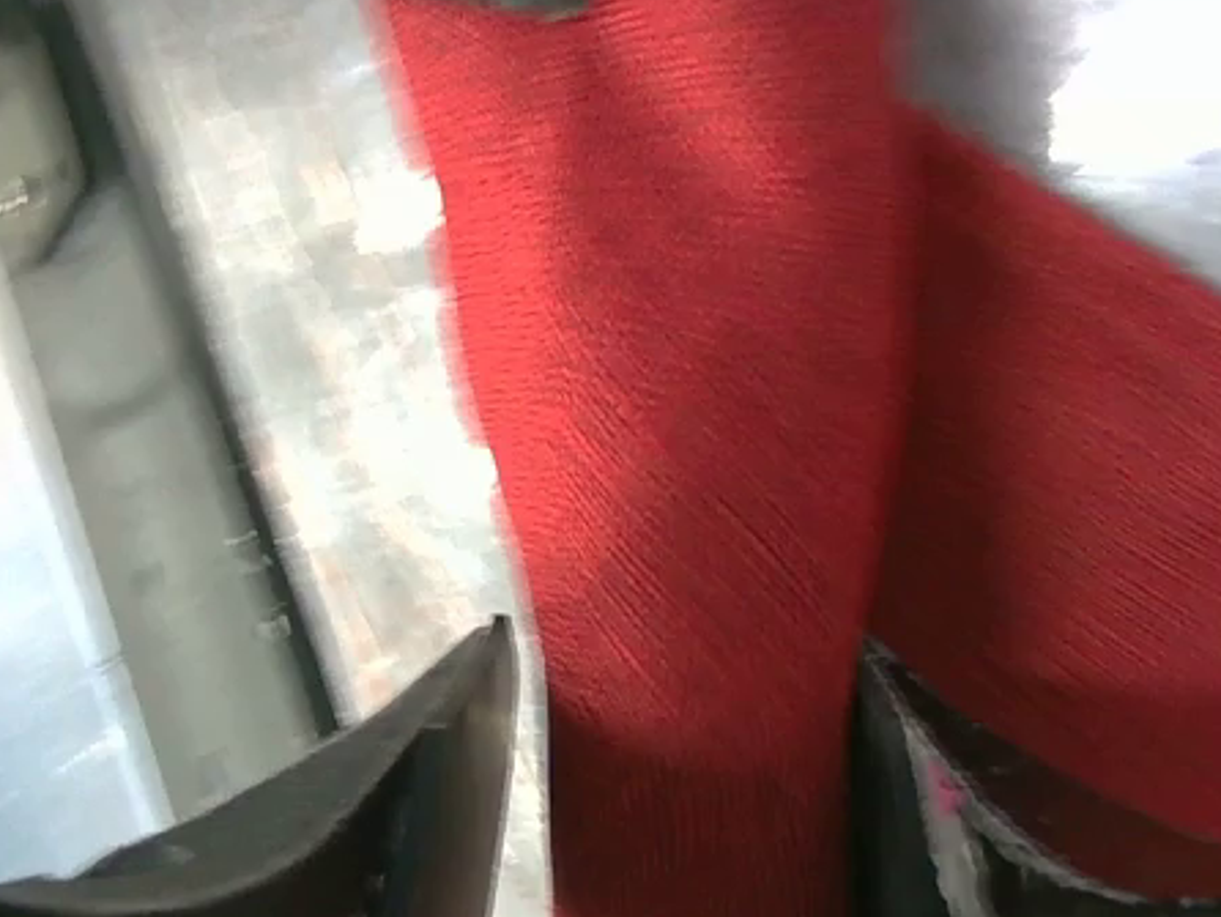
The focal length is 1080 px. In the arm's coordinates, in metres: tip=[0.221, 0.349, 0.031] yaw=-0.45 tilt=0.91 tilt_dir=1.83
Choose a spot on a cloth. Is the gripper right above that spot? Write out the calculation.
Cloth: pixel (817, 387)
Spot straight below the gripper: (754, 619)
Offset right in the picture ≈ 0.034 m
Offset up in the picture ≈ 0.041 m
Picture right, in the arm's axes = (cos(yaw), sin(yaw)) = (cos(-0.45), sin(-0.45)) = (0.900, -0.435)
Picture up, in the arm's axes = (-sin(yaw), cos(yaw)) = (0.435, 0.900)
Move = offset right * picture right + offset up * picture up = 0.034 * (0.900, -0.435) + 0.041 * (0.435, 0.900) = (0.048, 0.022) m
Goal = tip + move = (0.221, 0.349) + (0.048, 0.022) = (0.269, 0.371) m
Distance to move = sqrt(0.048^2 + 0.022^2) = 0.053 m
Lined up (within 0.02 m)? 0.053 >= 0.02, so no
